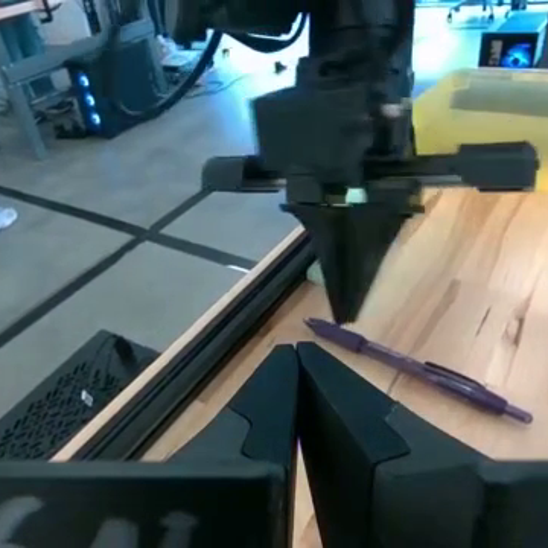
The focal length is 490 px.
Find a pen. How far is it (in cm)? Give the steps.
Location: (417, 369)
Edge pixels: (308, 319), (532, 419)
Size in pixels = √((532 - 308)² + (419 - 319)²) = 245 px
Physical size ≈ 13.7 cm
Distance = focal length × physical size / size in pixels = 490 × 13.7 / 245 = 27.4 cm
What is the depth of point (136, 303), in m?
1.744
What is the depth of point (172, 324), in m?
1.622
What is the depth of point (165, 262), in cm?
193.6
